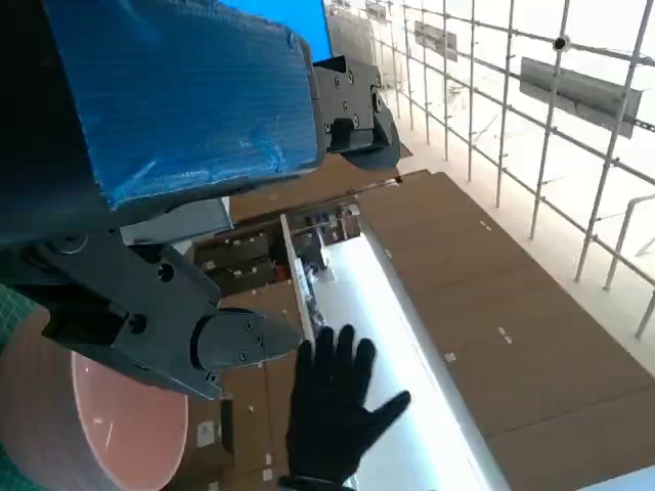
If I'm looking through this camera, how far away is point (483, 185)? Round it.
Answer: 3.7 m.
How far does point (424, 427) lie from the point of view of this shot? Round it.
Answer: 2.3 m.
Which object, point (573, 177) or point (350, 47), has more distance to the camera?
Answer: Point (350, 47).
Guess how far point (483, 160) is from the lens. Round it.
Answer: 3.8 m.
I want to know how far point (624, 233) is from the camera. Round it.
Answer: 2.5 m.
